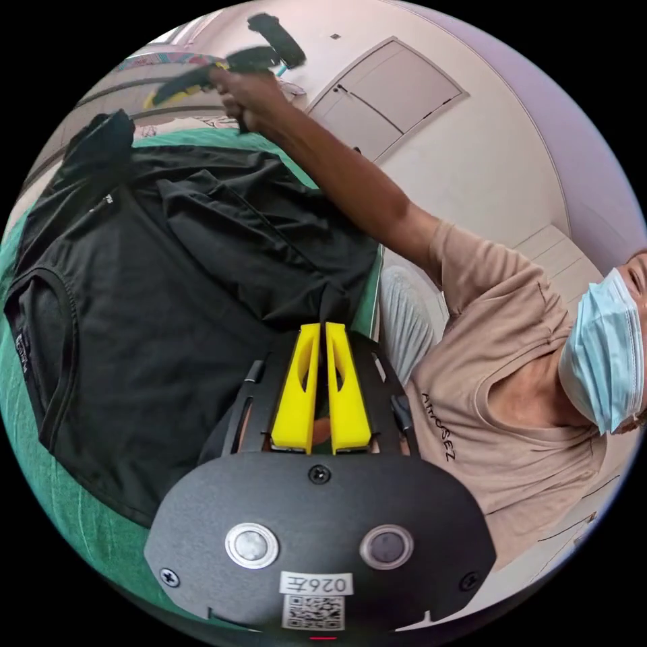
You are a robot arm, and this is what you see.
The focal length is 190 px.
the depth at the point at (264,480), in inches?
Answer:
around 1.7 in
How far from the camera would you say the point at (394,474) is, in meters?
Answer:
around 0.045 m
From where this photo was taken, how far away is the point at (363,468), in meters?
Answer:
around 0.047 m
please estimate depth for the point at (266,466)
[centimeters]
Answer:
around 4.6 cm
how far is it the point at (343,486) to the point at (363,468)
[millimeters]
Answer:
around 8 mm
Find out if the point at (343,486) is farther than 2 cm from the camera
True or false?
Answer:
true
